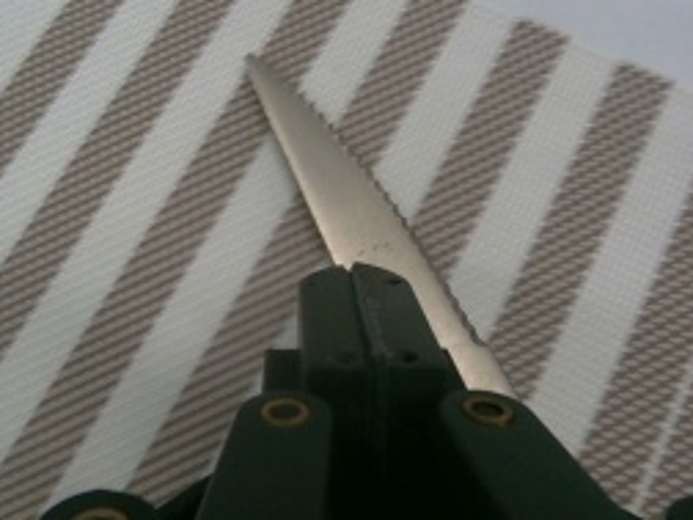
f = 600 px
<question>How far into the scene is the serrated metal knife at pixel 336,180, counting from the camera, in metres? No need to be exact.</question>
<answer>0.11</answer>
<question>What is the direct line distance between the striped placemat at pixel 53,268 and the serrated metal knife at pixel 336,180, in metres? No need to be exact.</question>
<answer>0.06</answer>
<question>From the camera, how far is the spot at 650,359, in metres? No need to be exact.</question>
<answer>0.11</answer>
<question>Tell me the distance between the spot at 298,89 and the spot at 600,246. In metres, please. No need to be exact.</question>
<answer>0.07</answer>
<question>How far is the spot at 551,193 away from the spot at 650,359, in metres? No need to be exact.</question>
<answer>0.03</answer>
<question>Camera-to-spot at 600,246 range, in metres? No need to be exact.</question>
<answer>0.12</answer>
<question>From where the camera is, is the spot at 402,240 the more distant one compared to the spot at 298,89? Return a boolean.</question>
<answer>false</answer>
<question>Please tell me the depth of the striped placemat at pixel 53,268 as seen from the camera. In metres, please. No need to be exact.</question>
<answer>0.11</answer>
